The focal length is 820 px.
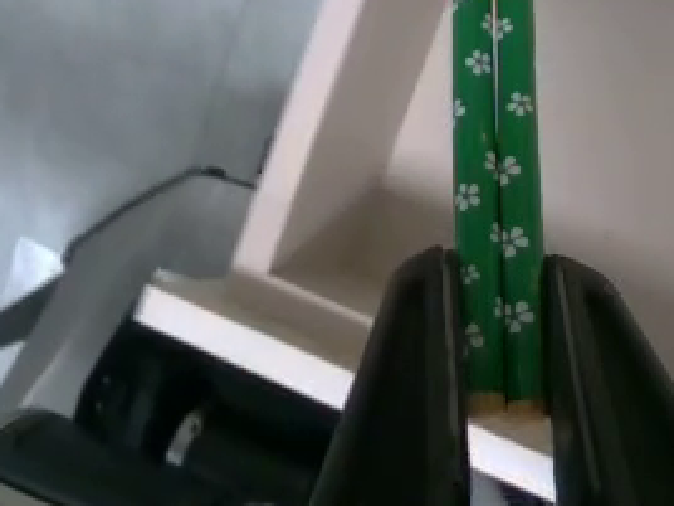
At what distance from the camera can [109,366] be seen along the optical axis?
81.6cm

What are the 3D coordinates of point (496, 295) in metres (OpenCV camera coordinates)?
(0.033, 0.009, 0.165)

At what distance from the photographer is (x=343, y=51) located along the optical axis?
1.341 feet

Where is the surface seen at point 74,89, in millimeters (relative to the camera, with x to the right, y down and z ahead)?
(-305, -191, 1031)

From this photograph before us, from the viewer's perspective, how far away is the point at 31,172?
1.055 m

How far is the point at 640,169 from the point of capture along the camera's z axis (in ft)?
1.603

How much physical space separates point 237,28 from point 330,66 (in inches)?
23.03

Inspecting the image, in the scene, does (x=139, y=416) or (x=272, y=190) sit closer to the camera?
(x=272, y=190)

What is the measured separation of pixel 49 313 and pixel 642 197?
0.579m

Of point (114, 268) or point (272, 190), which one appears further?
point (114, 268)

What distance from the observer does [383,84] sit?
0.474 metres

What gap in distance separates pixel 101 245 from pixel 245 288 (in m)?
0.420

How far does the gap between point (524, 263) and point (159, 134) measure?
87.0 cm

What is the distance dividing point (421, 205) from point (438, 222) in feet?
0.053

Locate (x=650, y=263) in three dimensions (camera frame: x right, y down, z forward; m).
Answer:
(0.193, 0.006, 0.487)

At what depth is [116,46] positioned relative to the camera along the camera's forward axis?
1011mm

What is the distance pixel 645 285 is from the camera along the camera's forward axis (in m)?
0.487

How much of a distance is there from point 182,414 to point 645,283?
0.496 meters

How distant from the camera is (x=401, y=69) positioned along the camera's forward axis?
49.1cm

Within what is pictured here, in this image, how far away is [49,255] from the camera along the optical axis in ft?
3.526
